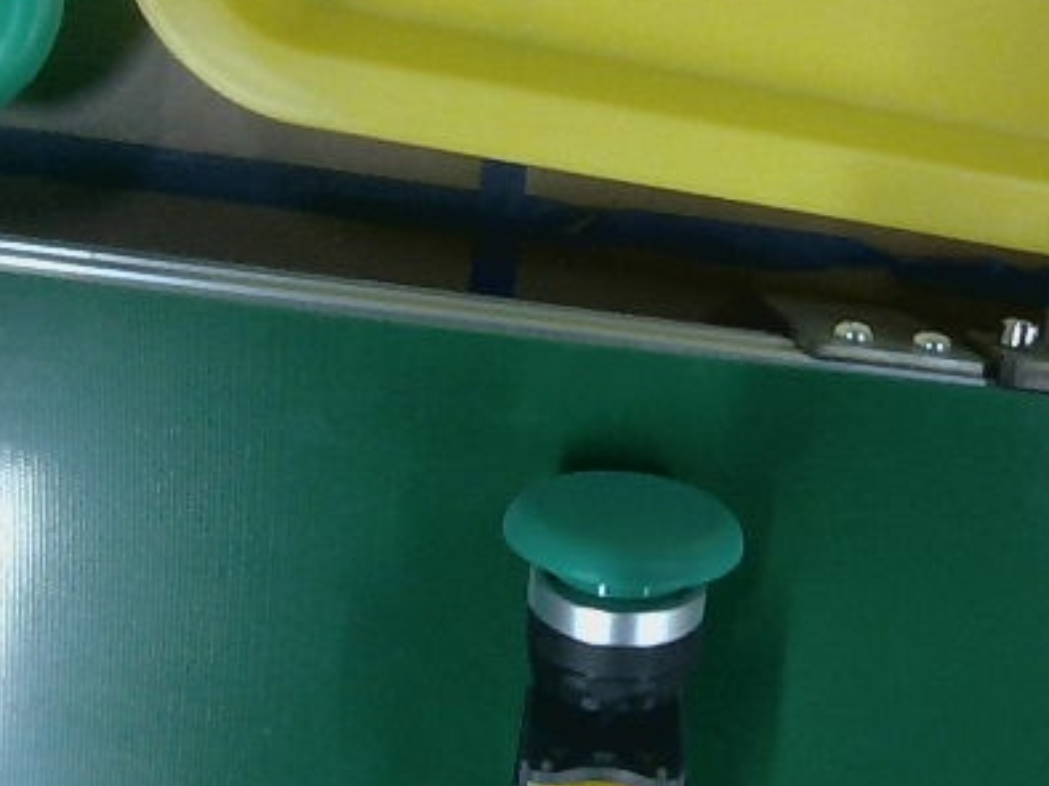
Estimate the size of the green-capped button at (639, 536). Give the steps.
Physical size ≈ 4.0 cm
Edge pixels: (507, 536), (741, 536)
Apparent size = 741 - 507 = 234 px
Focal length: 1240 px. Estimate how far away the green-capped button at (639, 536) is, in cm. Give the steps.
Distance from the camera = focal length · physical size / apparent size = 1240 · 4.0 / 234 = 21.2 cm
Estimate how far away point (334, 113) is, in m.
0.237
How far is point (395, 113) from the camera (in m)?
0.238
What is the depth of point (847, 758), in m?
0.236
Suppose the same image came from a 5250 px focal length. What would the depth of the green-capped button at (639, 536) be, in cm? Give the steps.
Distance from the camera = focal length · physical size / apparent size = 5250 · 4.0 / 234 = 89.7 cm
